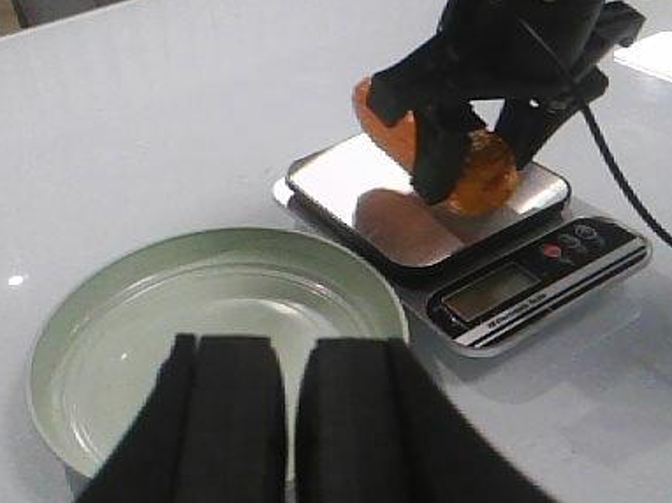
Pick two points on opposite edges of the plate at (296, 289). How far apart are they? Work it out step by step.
True span ≈ 19.4 cm
Edge pixels: (29, 388), (382, 279)
Apparent span = √((382 − 29)² + (388 − 279)²) = 369 px
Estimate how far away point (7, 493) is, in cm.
41.3
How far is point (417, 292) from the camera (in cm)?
47.5
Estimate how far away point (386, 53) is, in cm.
78.6
